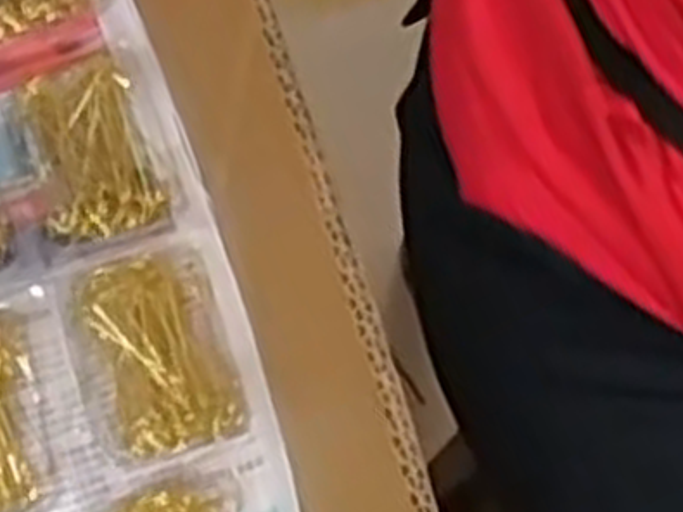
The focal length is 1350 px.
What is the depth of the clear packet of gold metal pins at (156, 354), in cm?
49.3
